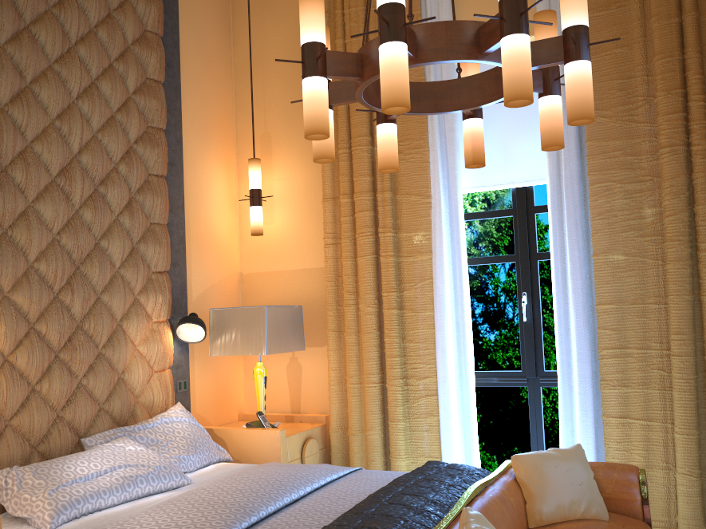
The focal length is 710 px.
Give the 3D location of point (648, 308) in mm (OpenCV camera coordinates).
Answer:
(1610, 240, 3909)

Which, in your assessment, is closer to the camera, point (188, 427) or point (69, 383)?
point (69, 383)

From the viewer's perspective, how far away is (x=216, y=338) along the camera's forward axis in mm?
4367

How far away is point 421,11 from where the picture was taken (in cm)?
456

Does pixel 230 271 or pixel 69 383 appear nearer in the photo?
pixel 69 383

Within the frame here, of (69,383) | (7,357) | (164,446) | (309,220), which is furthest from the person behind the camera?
(309,220)

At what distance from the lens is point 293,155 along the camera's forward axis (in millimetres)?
5010

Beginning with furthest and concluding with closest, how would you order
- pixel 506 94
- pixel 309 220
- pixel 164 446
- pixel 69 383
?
1. pixel 309 220
2. pixel 164 446
3. pixel 69 383
4. pixel 506 94

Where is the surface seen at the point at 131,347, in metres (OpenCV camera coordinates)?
(-1.24, 0.46, 3.90)

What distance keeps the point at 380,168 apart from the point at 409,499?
1.35m

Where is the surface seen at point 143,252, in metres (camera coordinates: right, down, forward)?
(-1.22, -0.07, 4.08)

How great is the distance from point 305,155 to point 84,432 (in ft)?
7.83

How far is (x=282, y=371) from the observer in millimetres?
4961

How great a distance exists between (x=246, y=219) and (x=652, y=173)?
2.71 m

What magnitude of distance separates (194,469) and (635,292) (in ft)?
8.47

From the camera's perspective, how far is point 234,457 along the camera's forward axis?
14.0 ft

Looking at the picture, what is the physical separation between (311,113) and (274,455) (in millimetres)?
2438

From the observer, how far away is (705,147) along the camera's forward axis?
3.76 metres

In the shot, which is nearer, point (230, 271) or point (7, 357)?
point (7, 357)

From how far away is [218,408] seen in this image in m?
4.77

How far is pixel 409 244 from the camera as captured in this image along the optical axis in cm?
446

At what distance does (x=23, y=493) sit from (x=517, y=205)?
10.7 ft

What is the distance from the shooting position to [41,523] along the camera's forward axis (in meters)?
2.77
